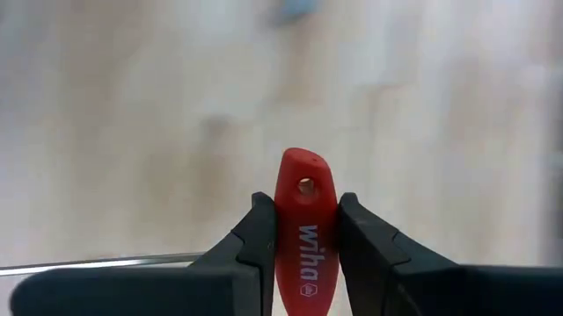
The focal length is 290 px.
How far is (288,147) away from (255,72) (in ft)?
0.214

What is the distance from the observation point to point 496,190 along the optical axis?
0.314m

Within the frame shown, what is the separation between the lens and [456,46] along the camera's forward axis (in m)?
0.297

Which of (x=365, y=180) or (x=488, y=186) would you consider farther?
(x=488, y=186)

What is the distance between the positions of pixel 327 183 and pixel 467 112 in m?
0.284

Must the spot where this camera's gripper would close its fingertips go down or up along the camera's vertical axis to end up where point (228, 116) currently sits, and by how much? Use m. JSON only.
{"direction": "up", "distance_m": 0.053}

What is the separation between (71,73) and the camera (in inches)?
7.33

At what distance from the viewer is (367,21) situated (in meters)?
0.262

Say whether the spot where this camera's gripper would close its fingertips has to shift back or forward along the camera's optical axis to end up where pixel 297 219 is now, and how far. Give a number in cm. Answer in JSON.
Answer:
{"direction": "back", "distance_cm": 1.9}

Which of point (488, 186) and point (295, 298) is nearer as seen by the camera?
point (295, 298)

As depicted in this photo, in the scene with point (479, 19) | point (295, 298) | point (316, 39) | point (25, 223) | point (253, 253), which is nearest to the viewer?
point (253, 253)

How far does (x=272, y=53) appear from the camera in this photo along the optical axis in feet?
0.761

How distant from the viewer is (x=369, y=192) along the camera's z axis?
0.259 metres

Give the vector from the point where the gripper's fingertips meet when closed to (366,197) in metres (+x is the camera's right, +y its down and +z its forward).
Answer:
(0.065, 0.014, 0.149)

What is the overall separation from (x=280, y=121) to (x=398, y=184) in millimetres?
131

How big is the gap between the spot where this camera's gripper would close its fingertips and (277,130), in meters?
0.131

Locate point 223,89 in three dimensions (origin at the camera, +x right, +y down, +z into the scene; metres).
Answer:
(-0.046, -0.054, 0.219)

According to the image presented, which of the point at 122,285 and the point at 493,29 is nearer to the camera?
the point at 122,285

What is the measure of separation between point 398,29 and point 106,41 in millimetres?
250

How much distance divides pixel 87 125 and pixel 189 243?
0.107 meters

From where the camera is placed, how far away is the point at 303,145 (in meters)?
0.239

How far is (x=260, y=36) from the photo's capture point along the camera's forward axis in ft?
0.750

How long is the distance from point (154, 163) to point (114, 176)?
2.7 cm

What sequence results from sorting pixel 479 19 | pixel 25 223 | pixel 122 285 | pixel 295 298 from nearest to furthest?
1. pixel 122 285
2. pixel 295 298
3. pixel 25 223
4. pixel 479 19

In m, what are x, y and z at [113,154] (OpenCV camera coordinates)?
(-0.116, -0.004, 0.194)

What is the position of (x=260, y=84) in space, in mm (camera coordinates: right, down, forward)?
(-18, -61, 228)

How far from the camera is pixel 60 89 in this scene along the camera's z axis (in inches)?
7.25
